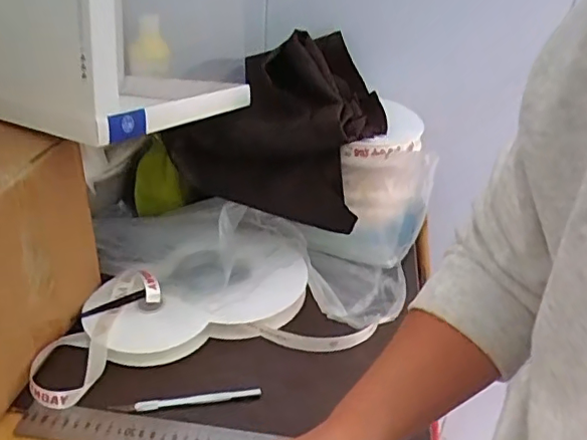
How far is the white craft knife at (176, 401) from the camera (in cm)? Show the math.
Opposite edges: (110, 410), (262, 390)
True size across the view ≈ 14.8 cm
Size in pixels = √((262 - 110)² + (410 - 390)²) = 153 px
Focal length ≈ 560 px
Depth = focal length · true size / size in pixels = 560 · 14.8 / 153 = 54.2 cm
